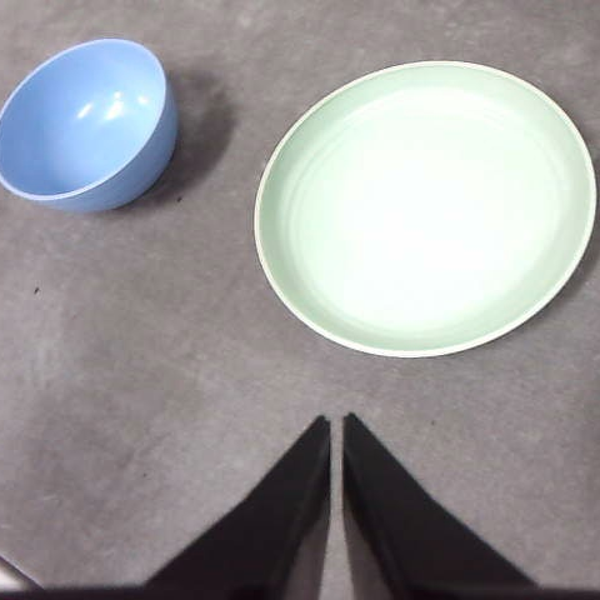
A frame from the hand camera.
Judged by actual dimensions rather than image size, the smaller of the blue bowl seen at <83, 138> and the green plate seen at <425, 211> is the blue bowl.
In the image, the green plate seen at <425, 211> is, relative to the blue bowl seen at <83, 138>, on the right.
